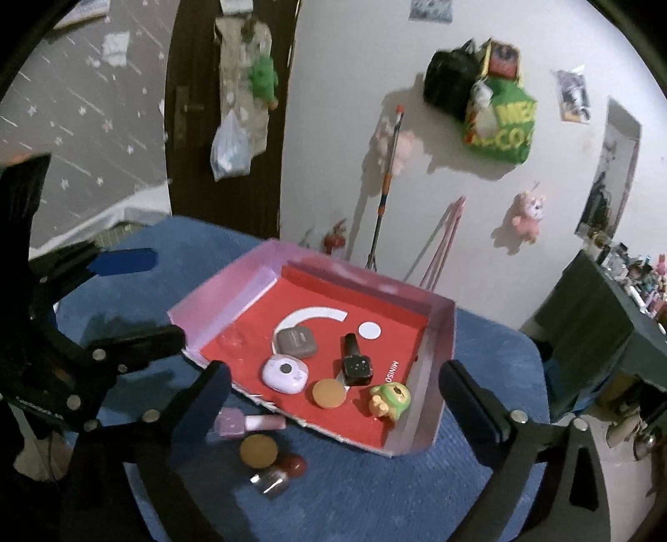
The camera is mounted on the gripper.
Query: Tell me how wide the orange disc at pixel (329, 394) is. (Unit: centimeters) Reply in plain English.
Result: The physical width of the orange disc at pixel (329, 394) comes out to 3.9 cm.
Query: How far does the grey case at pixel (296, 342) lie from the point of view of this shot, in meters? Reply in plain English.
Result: The depth of the grey case at pixel (296, 342) is 0.319 m.
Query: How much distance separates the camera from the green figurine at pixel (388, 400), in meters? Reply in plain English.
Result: The green figurine at pixel (388, 400) has a depth from the camera of 0.248 m.
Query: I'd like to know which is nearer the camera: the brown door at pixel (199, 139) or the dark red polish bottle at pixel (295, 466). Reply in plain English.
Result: In the depth comparison of the brown door at pixel (199, 139) and the dark red polish bottle at pixel (295, 466), the closer one is the dark red polish bottle.
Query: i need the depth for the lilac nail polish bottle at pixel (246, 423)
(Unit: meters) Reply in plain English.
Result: The camera is separated from the lilac nail polish bottle at pixel (246, 423) by 0.227 m.
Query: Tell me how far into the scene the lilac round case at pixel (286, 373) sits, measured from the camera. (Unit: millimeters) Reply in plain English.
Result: From the viewpoint of this photo, the lilac round case at pixel (286, 373) is 272 mm away.
